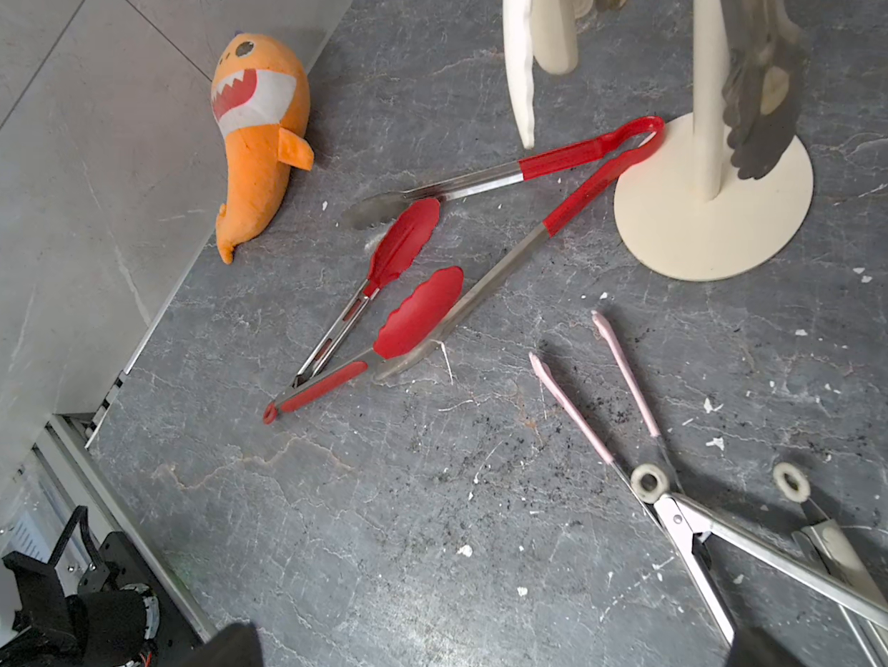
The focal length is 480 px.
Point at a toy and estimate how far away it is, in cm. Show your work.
Location: (260, 89)
Endpoints: (225, 148), (309, 145)
Apparent span = √((309 - 225)² + (148 - 145)²) = 84 px
Real span ≈ 8.4 cm
Depth = focal length · real span / apparent span = 480 · 8.4 / 84 = 48.0 cm
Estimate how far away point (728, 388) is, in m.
0.333
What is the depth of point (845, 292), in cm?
32.3
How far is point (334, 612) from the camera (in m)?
0.398
